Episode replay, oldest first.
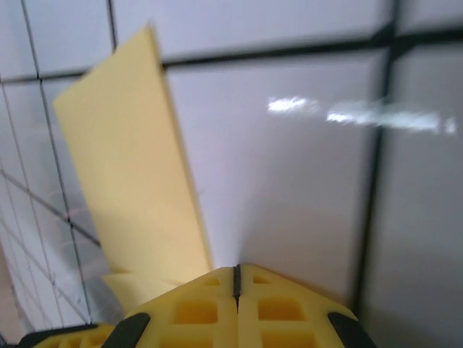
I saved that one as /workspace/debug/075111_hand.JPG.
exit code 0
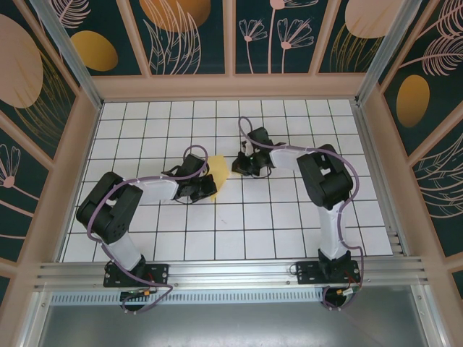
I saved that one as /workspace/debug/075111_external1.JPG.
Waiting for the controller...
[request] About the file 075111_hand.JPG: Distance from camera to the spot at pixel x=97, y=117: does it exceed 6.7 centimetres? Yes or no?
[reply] Yes.
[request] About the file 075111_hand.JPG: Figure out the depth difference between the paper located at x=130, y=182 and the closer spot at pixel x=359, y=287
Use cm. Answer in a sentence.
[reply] The additional distance from the camera to the paper located at x=130, y=182, beyond the spot at pixel x=359, y=287, is 6.2 centimetres.
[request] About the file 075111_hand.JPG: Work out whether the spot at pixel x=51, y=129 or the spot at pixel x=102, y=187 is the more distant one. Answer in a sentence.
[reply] Checking the spot at pixel x=51, y=129 against the spot at pixel x=102, y=187, the farther from the camera turns out to be the spot at pixel x=51, y=129.
